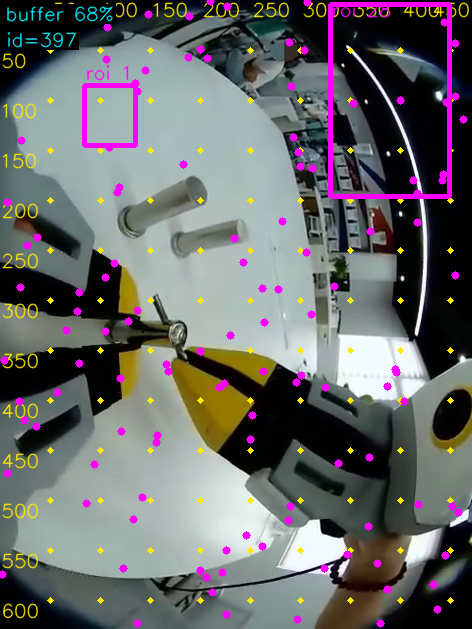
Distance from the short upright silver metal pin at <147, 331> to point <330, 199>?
539.7 centimeters
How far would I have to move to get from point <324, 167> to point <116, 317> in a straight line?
551.0 centimeters
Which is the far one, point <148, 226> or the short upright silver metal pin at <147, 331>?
Point <148, 226>
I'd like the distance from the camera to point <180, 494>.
17.8 centimeters
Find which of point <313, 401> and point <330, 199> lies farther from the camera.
Point <330, 199>
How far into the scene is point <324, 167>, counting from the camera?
345.1 centimeters
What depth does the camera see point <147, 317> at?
15.3 centimeters
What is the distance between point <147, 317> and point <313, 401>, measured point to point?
13.0 centimeters
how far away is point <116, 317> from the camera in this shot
8.7 centimeters
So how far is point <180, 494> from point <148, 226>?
27.1 centimeters
